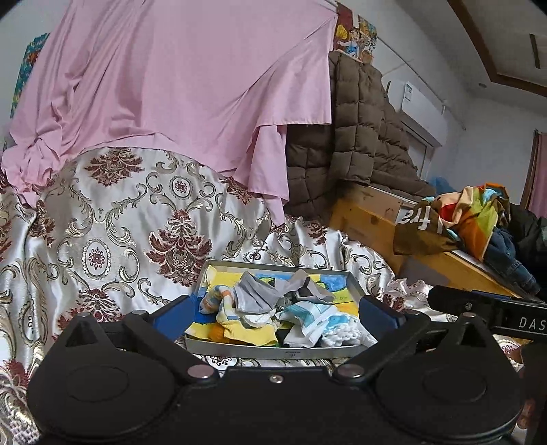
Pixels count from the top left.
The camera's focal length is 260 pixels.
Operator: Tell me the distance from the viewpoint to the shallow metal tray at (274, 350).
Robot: Approximately 35.5 cm.
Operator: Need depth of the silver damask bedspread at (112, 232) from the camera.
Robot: Approximately 44.8 cm.
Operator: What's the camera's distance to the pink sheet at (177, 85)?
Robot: Approximately 79.9 cm.
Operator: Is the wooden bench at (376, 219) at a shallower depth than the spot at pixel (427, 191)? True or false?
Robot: True.
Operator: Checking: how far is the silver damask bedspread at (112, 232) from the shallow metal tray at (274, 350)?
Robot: Approximately 38.7 cm.
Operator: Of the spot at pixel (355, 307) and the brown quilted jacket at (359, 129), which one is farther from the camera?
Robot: The brown quilted jacket at (359, 129).
